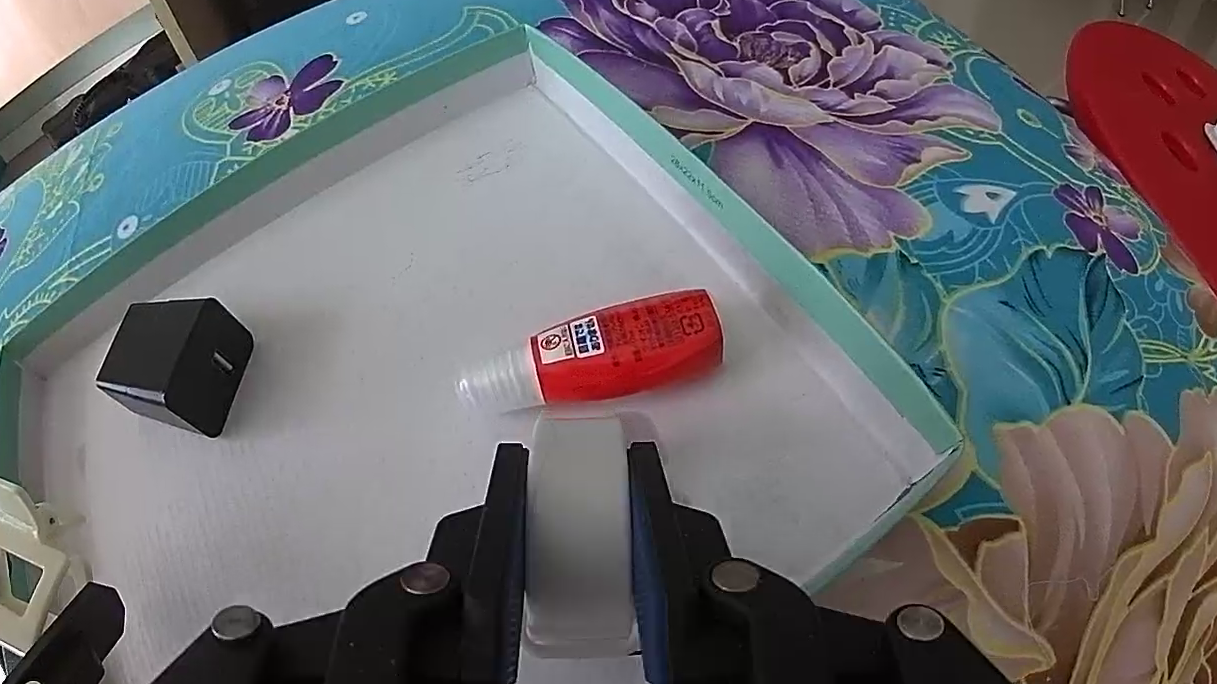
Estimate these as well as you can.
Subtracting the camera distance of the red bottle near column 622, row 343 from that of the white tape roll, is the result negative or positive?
negative

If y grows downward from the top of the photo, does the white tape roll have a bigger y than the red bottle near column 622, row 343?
yes

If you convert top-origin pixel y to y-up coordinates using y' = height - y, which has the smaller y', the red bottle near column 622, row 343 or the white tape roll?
the white tape roll

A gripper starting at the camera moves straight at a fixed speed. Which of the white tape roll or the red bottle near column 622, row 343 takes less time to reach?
the white tape roll

